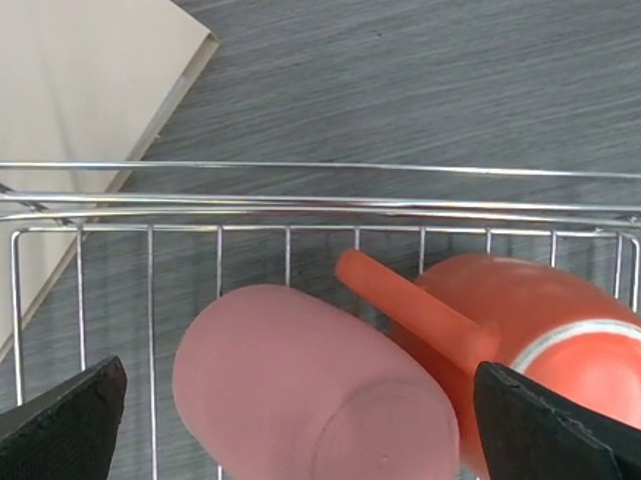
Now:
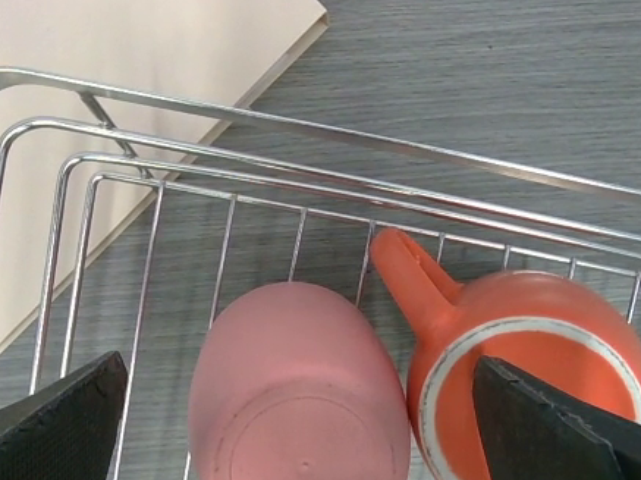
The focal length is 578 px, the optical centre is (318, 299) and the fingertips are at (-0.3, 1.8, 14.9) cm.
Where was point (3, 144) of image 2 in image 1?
out of view
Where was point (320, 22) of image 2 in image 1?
[209, 41]
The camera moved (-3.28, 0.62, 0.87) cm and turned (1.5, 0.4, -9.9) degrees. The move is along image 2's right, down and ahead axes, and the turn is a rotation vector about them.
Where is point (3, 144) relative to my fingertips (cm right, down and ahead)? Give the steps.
Same point in image 1: out of view, so can't triangulate
Depth ≈ 18.0 cm
Right of the camera = (x - centre x) * depth / focal length = (3 - 318) * 18.0 / 578 = -9.8 cm
Down from the camera = (y - centre y) * depth / focal length = (144 - 299) * 18.0 / 578 = -4.8 cm
Offset = (right, down, depth) - fingertips = (-9.8, -4.8, 18.0) - (-0.3, 1.8, 14.9) = (-9.5, -6.6, 3.1) cm
Between the fingers? no
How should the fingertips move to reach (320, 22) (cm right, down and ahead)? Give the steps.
Same point in image 1: (209, 41)
Lens distortion: small
With the camera's turn undone = (209, 41) rotated by (-1.5, -0.4, 9.9) degrees = (250, 44)
Parallax in x = 250 - 320 = -70 px
Pixels from centre = 250 - 318 = -68 px
Depth = (focal length * move right - pixels from centre * move ahead) / parallax = (578 * (-3.28) - (-68) * 0.87) / (-70) = (-1895.84 - (-59.16)) / (-70) = -1836.68 / (-70) = 26.2 cm
Right of the camera = (x - centre x) * depth / focal length = (320 - 318) * 26.2 / 578 = 0.1 cm
Down from the camera = (y - centre y) * depth / focal length = (22 - 299) * 26.2 / 578 = -12.6 cm
Offset = (right, down, depth) - fingertips = (0.1, -12.6, 26.2) - (-0.3, 1.8, 14.9) = (0.4, -14.4, 11.3) cm
Between the fingers? no
